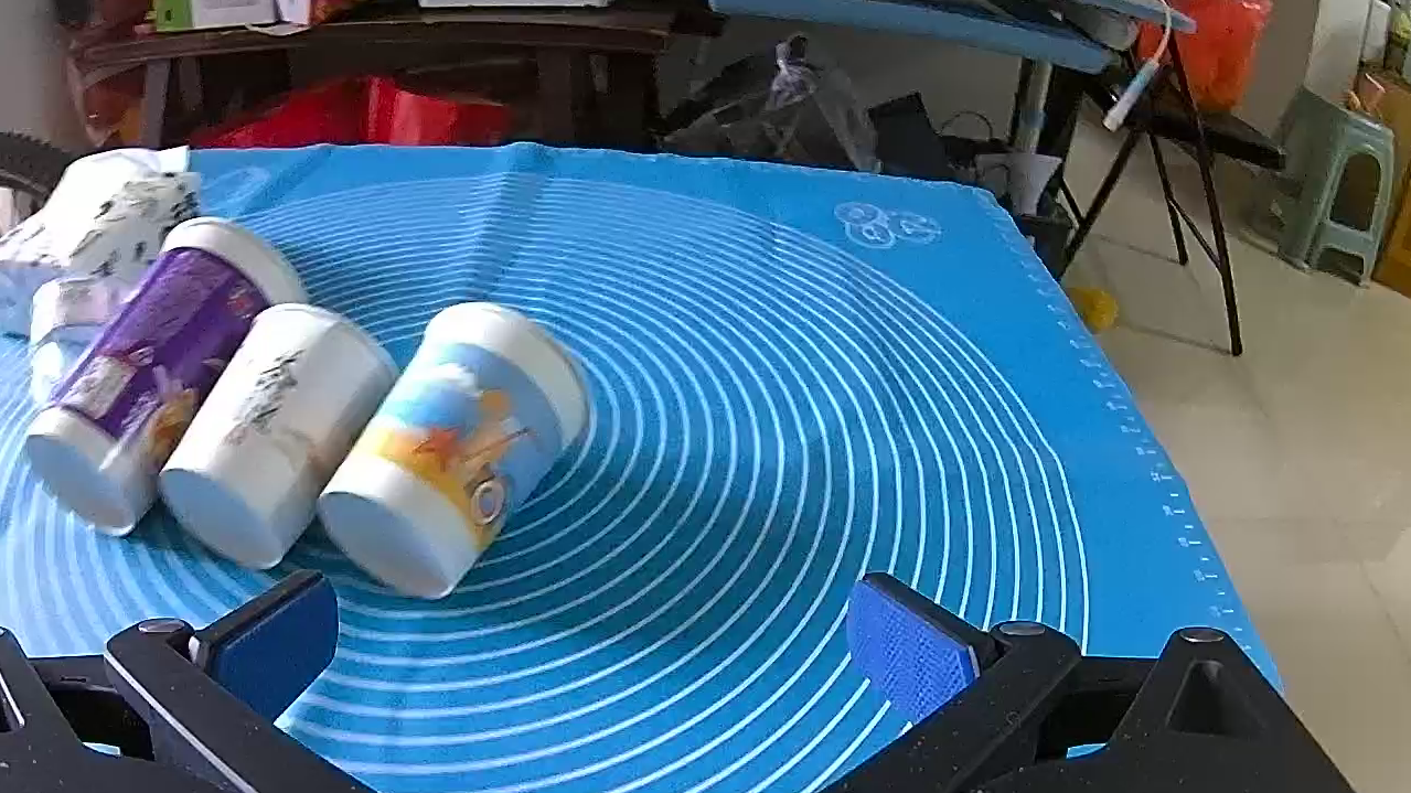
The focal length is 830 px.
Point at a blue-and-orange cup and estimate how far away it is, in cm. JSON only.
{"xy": [459, 445], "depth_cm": 23.9}
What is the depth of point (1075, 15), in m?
0.874
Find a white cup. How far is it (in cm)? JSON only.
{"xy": [271, 428], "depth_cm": 24.4}
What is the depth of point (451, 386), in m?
0.250
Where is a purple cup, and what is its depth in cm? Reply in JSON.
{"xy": [167, 367], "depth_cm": 26.8}
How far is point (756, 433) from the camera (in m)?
0.324
